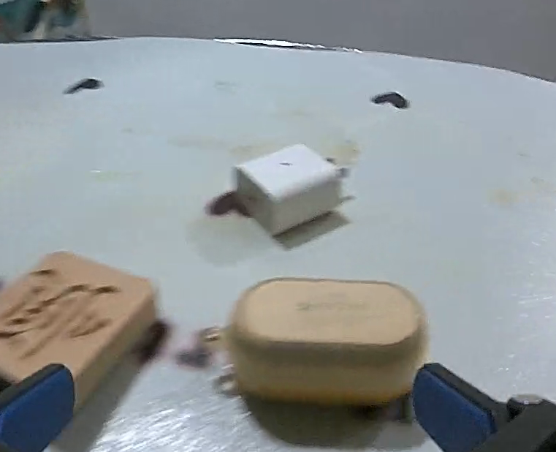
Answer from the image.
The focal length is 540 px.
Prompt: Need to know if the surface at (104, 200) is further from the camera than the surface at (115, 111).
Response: No.

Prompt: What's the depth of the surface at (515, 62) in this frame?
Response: Somewhere near 97.0 centimeters.

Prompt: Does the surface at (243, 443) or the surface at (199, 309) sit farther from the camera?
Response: Probably the surface at (199, 309).

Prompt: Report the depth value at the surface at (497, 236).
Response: Somewhere near 27.7 centimeters.

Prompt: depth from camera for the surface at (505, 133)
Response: Approximately 36.4 centimeters.

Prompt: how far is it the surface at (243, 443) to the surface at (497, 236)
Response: About 17.5 centimeters, straight-line.

